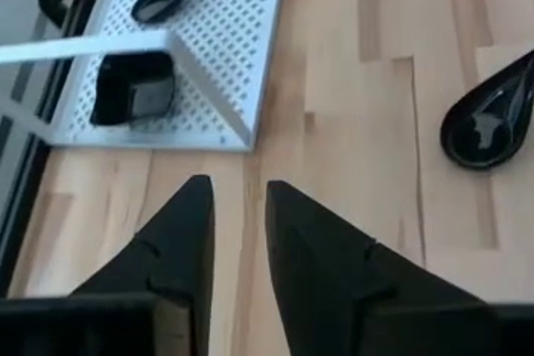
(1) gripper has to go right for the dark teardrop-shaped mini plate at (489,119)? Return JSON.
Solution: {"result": true}
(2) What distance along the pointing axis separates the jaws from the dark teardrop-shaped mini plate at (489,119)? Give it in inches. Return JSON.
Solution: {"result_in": 8.4}
